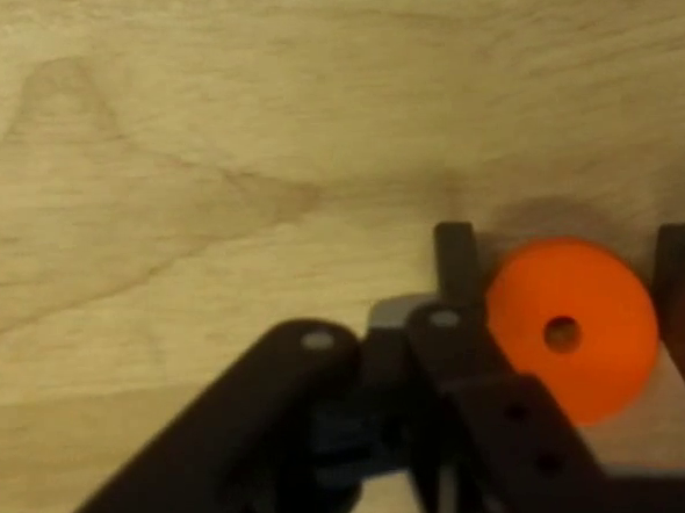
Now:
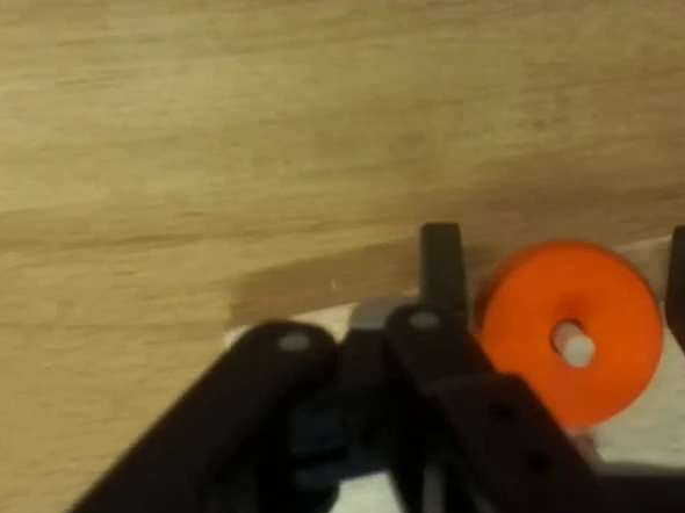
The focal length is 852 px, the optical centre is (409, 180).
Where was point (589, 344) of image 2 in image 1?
moved
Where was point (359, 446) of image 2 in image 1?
on the gripper
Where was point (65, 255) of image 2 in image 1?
out of view
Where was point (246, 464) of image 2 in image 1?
on the gripper
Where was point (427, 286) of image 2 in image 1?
on the gripper
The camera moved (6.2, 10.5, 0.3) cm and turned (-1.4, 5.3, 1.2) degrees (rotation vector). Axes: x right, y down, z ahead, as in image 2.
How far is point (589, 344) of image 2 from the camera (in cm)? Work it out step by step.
In image 1: it moved, so can't triangulate
Depth by eye ≈ 16.3 cm
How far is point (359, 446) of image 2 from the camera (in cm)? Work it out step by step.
In image 1: it moves with the camera, so can't triangulate
Depth by eye ≈ 11.9 cm
